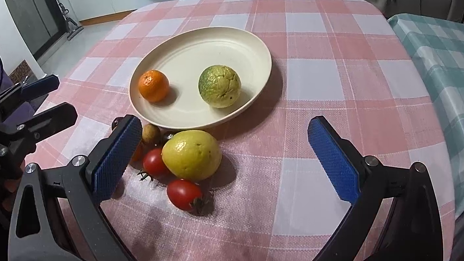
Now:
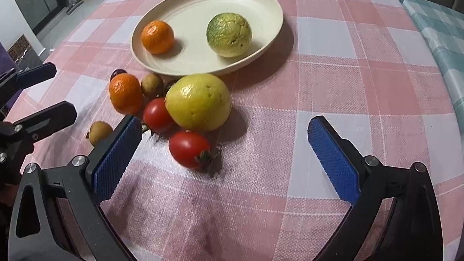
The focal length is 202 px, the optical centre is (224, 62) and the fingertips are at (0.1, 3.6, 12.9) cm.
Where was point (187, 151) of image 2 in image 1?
[182, 198]
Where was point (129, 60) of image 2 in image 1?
[128, 105]
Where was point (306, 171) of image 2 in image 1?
[290, 213]
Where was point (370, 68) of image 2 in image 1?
[358, 108]
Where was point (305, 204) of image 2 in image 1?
[288, 240]
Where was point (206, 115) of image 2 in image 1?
[197, 169]
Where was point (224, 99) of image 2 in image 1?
[214, 153]
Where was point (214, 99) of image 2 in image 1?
[204, 156]
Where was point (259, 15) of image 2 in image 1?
[249, 60]
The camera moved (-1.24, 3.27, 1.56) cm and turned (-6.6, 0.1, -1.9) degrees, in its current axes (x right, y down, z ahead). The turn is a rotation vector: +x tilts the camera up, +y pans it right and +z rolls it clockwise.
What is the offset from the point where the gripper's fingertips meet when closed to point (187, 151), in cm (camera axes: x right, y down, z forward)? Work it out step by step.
In image 1: (182, 198)
Lens distortion: too large to triangulate
Estimated depth: about 14.2 cm
Right of the camera: about -2.9 cm
Down from the camera: about 6.9 cm
Offset = (right, down, depth) - fingertips = (-2.9, 6.9, 14.2) - (0.1, 3.6, 12.9) = (-3.0, 3.3, 1.3) cm
Is that point where the fingertips would close? no
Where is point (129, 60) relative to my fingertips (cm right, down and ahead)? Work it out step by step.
In image 1: (128, 105)
Lens distortion: too large to triangulate
Estimated depth: about 26.7 cm
Right of the camera: about -13.7 cm
Down from the camera: about -0.3 cm
Offset = (right, down, depth) - fingertips = (-13.7, -0.3, 26.7) - (0.1, 3.6, 12.9) = (-13.8, -3.9, 13.8) cm
Is that point where the fingertips would close? no
